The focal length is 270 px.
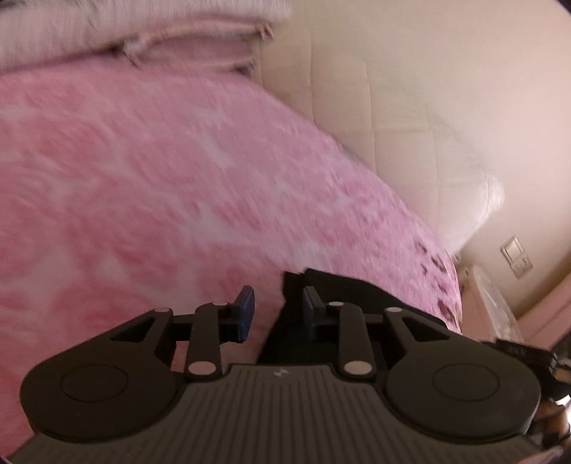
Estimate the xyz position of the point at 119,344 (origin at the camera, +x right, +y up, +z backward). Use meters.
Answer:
(-0.048, -0.034, -0.063)

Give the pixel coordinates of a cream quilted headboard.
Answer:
(410, 89)

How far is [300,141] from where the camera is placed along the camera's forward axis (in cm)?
55.8

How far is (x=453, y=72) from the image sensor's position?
2.109ft

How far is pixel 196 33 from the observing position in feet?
1.628

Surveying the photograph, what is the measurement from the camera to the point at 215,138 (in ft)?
1.250

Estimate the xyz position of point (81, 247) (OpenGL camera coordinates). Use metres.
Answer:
(-0.155, -0.014, -0.163)

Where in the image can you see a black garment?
[357, 289]

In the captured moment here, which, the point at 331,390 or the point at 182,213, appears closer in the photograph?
the point at 331,390

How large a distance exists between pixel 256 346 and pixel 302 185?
0.293 metres

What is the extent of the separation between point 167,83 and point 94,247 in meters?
0.413

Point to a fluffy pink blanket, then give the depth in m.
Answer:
(160, 178), 0.264 m

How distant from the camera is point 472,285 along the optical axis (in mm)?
596

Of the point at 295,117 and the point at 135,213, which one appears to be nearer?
the point at 135,213

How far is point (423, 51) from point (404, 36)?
8.6 cm

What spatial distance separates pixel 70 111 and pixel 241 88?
46.7 cm

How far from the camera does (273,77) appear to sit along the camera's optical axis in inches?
28.50

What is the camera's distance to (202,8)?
0.413m

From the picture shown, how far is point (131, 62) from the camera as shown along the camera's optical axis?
0.424 m

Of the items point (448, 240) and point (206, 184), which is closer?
point (206, 184)
